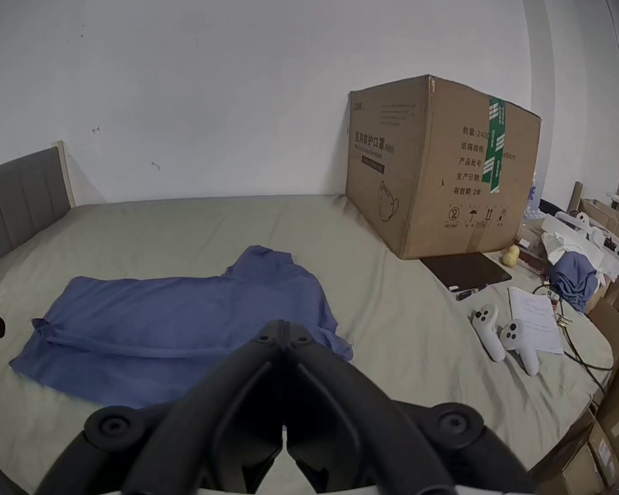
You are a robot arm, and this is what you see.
Which has the larger depth value, the spot at (139, 202) or the spot at (225, 273)?
A) the spot at (139, 202) B) the spot at (225, 273)
A)
Pick the nearer of the spot at (463, 273) and the spot at (187, 377).
A) the spot at (463, 273) B) the spot at (187, 377)
B)
Is the spot at (234, 112) further away from the camera than the spot at (75, 319)?
A) Yes B) No
A)
The spot at (142, 365) is how far from the camera?
A) 45.0cm B) 31.6cm C) 64.0cm D) 91.0cm
B)
Measure the straight-line distance from the spot at (142, 365) to the spot at (139, 202).
A) 150.2cm B) 95.2cm C) 60.4cm D) 38.3cm
B)
Please give distance of the spot at (187, 377) from the spot at (75, 319).
A) 30.6cm B) 44.1cm
A)
